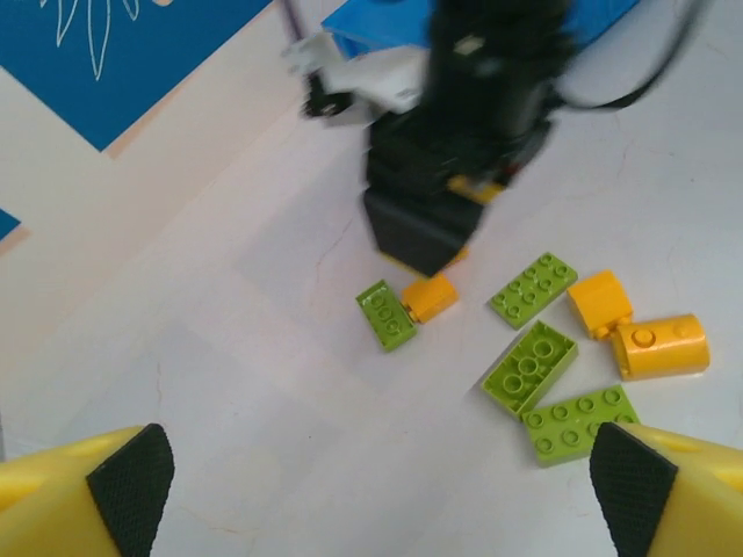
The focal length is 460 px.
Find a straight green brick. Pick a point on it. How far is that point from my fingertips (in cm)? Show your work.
Where the fingertips would meet: pixel (379, 447), depth ≈ 9.4 cm
Straight green brick: pixel (563, 429), depth ≈ 28.0 cm
Ahead = object depth - fingertip depth = 28.0 - 9.4 = 18.6 cm
Right of the fingertips ≈ 11.6 cm
Down from the fingertips ≈ 5.9 cm
Distance = √(ahead² + right² + down²) = √(18.6² + 11.6² + 5.9²) = 22.7 cm
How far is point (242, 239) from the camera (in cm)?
55.6
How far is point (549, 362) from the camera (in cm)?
31.2
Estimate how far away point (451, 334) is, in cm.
36.9
